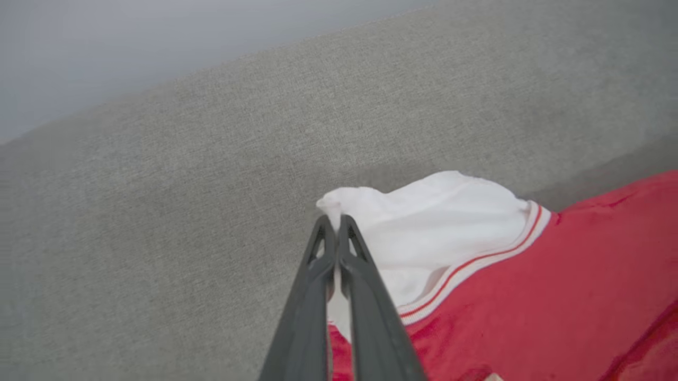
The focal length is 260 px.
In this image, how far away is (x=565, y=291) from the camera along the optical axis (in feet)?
0.62

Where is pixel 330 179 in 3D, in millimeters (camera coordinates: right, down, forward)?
(-6, -2, 200)

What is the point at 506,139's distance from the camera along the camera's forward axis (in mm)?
211

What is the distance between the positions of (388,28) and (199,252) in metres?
0.25

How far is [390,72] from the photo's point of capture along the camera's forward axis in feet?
0.73

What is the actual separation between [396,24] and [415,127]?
0.10m

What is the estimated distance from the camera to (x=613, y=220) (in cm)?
20.1

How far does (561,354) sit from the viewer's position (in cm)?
18.4

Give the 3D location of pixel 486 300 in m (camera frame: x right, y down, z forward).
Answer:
(0.107, 0.087, 0.185)

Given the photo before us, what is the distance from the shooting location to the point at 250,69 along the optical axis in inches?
8.72

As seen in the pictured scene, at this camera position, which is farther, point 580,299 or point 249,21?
point 249,21

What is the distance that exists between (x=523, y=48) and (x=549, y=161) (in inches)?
4.33

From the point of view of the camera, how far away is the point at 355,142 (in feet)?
0.68

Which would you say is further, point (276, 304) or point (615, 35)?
point (615, 35)

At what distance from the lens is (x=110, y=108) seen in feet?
0.69

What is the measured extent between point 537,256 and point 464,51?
18.4 centimetres

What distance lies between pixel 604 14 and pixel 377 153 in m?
0.30

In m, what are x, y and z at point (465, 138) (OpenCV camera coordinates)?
(0.103, -0.035, 0.210)

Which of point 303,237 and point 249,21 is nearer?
point 303,237

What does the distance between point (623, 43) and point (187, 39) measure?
0.47m

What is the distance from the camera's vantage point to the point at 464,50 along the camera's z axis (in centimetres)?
23.1
